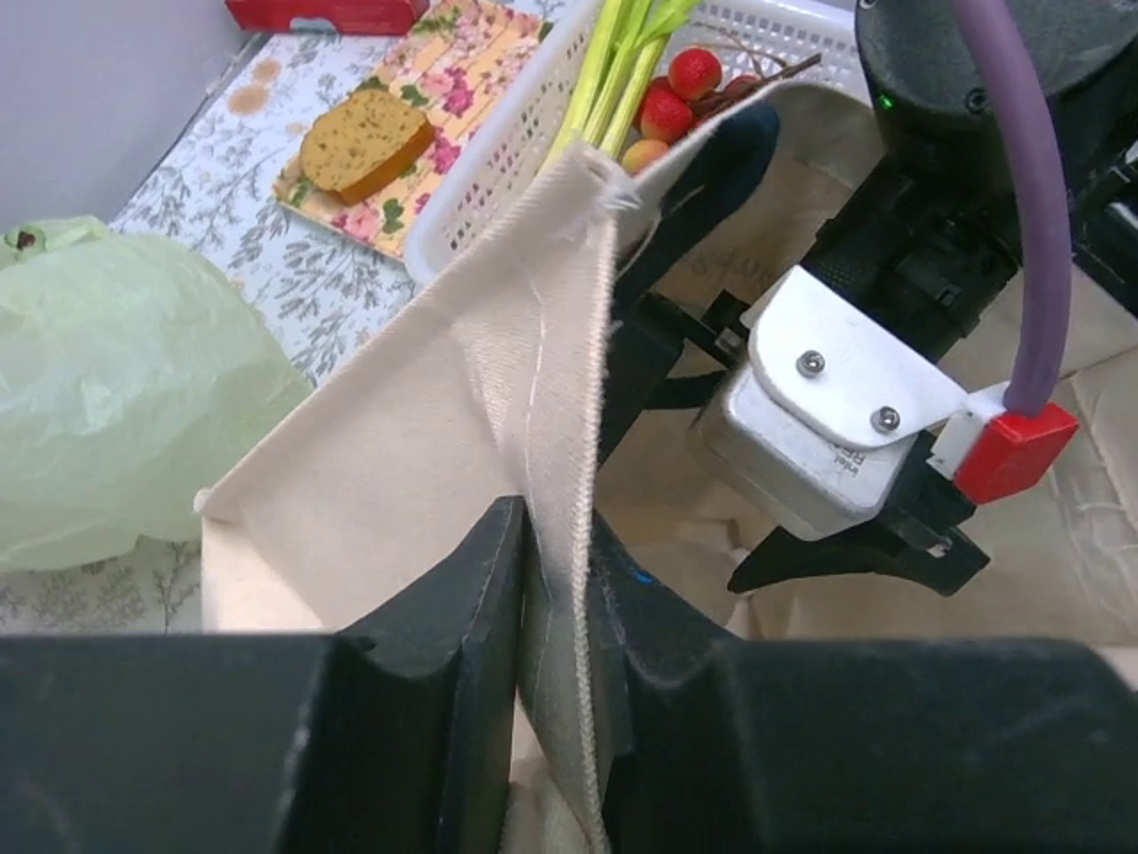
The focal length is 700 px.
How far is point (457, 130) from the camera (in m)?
0.629
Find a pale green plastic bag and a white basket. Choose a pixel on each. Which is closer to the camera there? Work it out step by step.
Pale green plastic bag: at (144, 378), depth ≈ 32.9 cm
White basket: at (504, 159), depth ≈ 51.2 cm
Depths: 32.9 < 51.2
Answer: pale green plastic bag
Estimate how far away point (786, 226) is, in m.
0.246
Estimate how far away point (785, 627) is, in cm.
37.9
